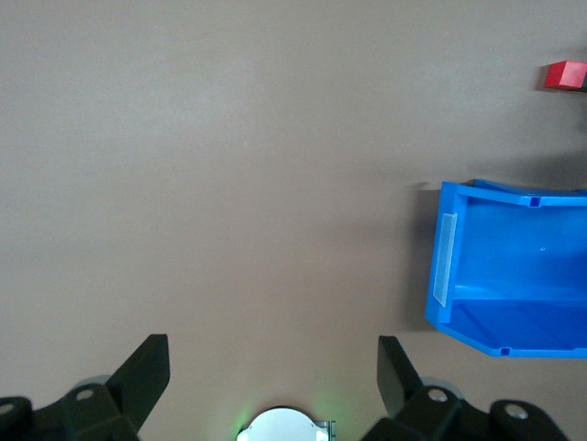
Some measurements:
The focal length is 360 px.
Now find how far the red cube located at (x=566, y=75) is from the bin located at (x=440, y=262). Report lengths in cm. Leave out the unit. -> 33.0
Distance, pixel (x=371, y=142) to pixel (x=380, y=356)? Report lengths in cm. Leave out the unit. -> 47.9
Work out whether the red cube located at (x=566, y=75) or pixel (x=380, y=356) is the more distant one. -> red cube located at (x=566, y=75)
